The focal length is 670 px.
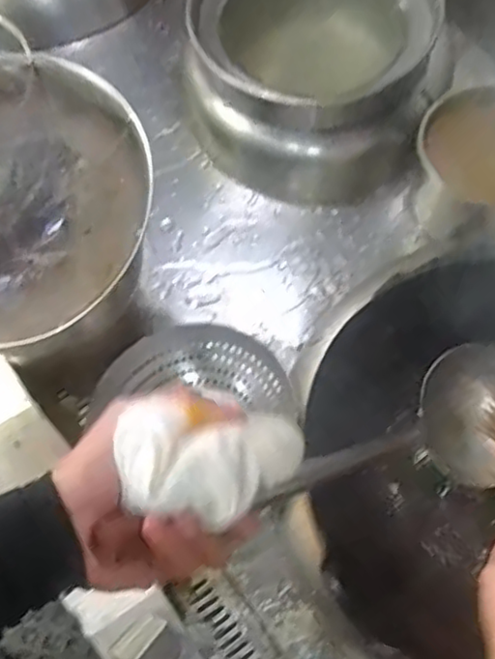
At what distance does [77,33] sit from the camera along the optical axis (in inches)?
45.78

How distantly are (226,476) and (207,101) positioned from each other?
783 mm

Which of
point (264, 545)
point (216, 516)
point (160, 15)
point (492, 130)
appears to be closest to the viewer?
point (216, 516)

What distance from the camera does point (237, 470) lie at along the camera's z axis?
35.7 cm

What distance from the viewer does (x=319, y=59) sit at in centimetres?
96.3

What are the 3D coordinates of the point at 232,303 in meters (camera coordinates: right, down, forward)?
(-0.020, -0.032, 0.900)

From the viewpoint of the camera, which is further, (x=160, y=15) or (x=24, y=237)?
(x=160, y=15)

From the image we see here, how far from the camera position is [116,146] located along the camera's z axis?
2.361 ft

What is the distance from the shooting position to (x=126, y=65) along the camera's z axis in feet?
3.683

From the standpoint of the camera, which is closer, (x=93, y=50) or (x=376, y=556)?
(x=376, y=556)

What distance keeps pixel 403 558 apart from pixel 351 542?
2.15 inches

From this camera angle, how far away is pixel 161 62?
1117 mm

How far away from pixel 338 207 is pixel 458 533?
484 mm

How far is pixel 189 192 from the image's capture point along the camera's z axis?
3.219ft

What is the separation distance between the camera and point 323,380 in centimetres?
72.8

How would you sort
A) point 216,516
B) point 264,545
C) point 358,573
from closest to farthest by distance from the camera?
point 216,516 < point 358,573 < point 264,545

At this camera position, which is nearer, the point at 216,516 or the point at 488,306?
the point at 216,516

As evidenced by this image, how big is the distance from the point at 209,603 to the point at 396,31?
2.495 ft

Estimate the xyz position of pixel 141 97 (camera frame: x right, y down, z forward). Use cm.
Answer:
(-16.7, -36.2, 111.3)

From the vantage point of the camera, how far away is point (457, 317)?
718 millimetres

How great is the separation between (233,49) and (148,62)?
193mm

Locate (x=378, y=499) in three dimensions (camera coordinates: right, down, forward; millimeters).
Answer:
(136, 176, 683)

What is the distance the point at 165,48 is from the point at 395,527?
2.708ft
